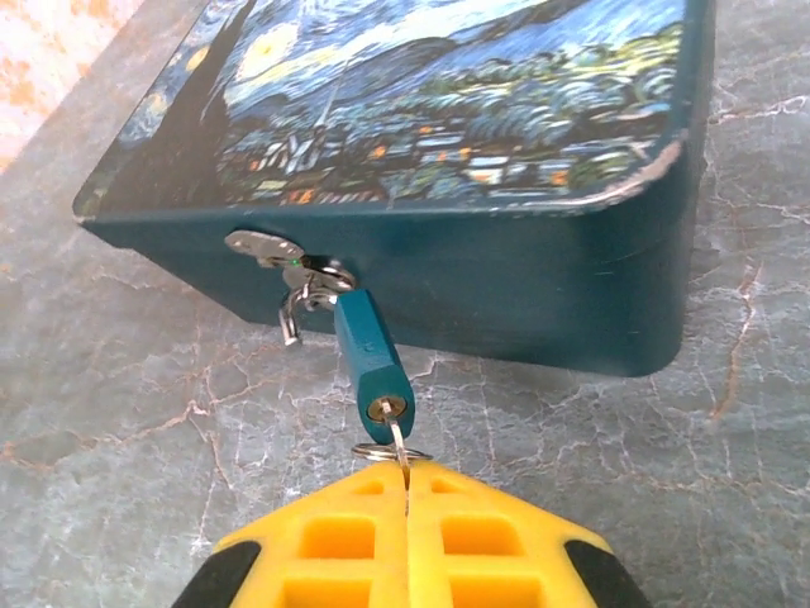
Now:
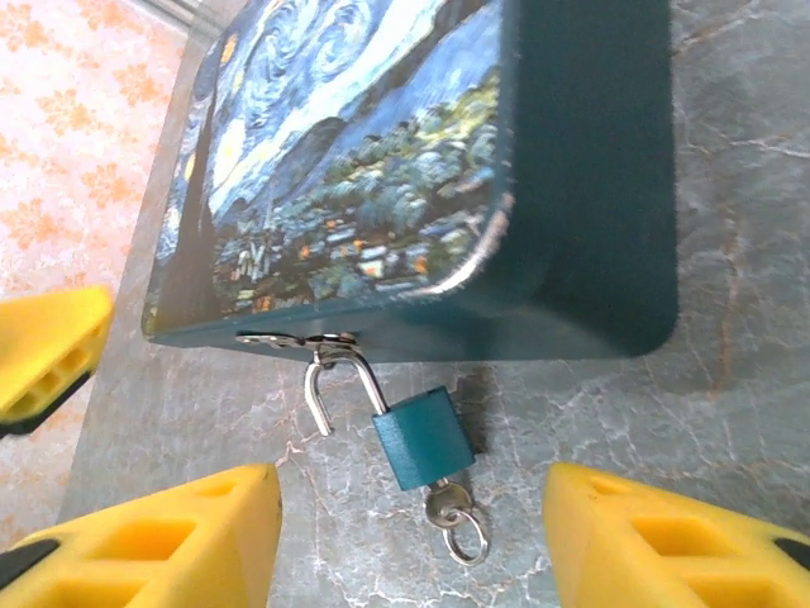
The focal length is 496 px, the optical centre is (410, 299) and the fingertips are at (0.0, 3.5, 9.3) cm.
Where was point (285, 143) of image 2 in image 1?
[363, 52]
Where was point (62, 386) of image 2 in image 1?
out of view
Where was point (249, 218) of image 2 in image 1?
[292, 113]
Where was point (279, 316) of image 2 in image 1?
[324, 210]
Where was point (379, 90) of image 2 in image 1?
[511, 23]
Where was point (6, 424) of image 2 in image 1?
out of view
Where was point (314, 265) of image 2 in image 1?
[393, 165]
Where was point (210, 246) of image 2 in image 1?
[219, 135]
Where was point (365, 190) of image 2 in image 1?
[482, 105]
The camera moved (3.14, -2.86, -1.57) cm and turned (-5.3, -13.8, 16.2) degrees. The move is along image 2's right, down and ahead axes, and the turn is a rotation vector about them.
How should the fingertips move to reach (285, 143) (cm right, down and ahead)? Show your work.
Same point in image 1: (363, 52)
Lens distortion: small
With the camera's turn undone = (363, 52) rotated by (5.3, 13.8, -16.2) degrees = (405, 3)
Parallax in y = 3 − 143 = -140 px
Pixels from centre = 3 − 299 = -296 px
Depth = (focal length × move down − pixels from centre × move ahead) ÷ parallax = (496 × (-2.86) − (-296) × (-1.57)) ÷ (-140) = (-1418.56 − 464.72) ÷ (-140) = -1883.28 ÷ (-140) = 13.5 cm
Right of the camera = (x − centre x) × depth ÷ focal length = (285 − 410) × 13.5 ÷ 496 = -3.4 cm
Down from the camera = (y − centre y) × depth ÷ focal length = (143 − 299) × 13.5 ÷ 496 = -4.2 cm
From the fingertips = (right, down, depth) − fingertips = (-3.4, -4.2, 13.5) − (0.0, 3.5, 9.3) = (-3.4, -7.7, 4.2) cm
If I closed now, would that point be between the fingertips? no
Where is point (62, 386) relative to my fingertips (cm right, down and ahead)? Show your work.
Same point in image 1: out of view, so can't triangulate
Depth ≈ 21.5 cm
Right of the camera ≈ -15.3 cm
Down from the camera ≈ 3.8 cm
From the fingertips = (right, down, depth) − fingertips = (-15.3, 3.8, 21.5) − (0.0, 3.5, 9.3) = (-15.3, 0.3, 12.2) cm
If I closed now, would that point be between the fingertips? no
